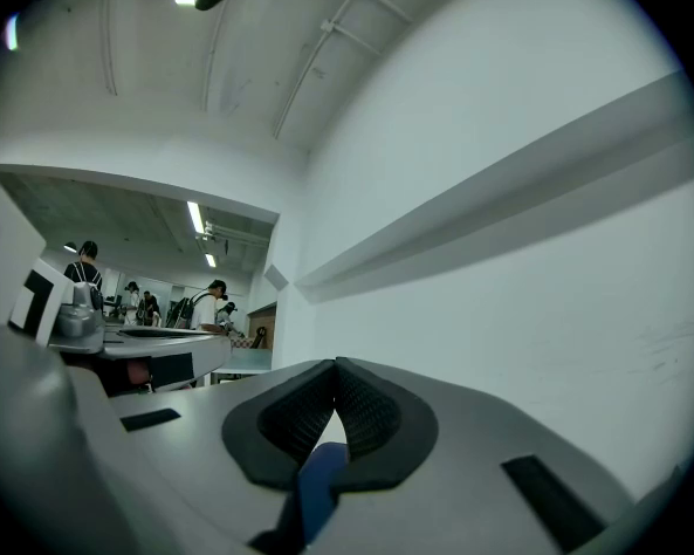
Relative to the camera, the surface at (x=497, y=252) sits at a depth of 37.4 centimetres.
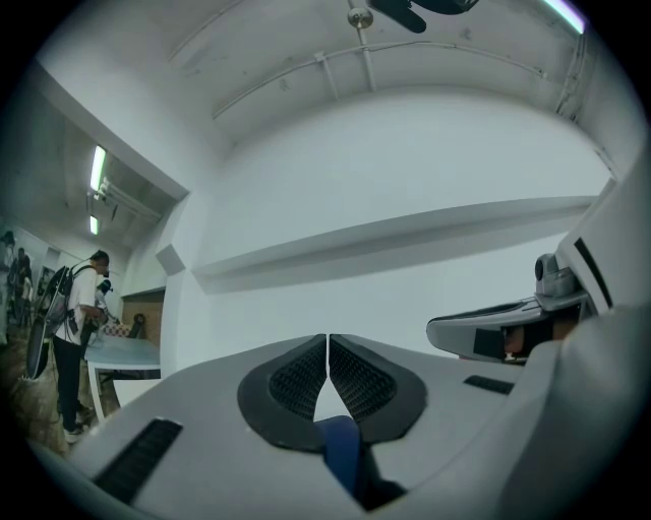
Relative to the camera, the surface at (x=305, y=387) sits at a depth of 7.7 centimetres.
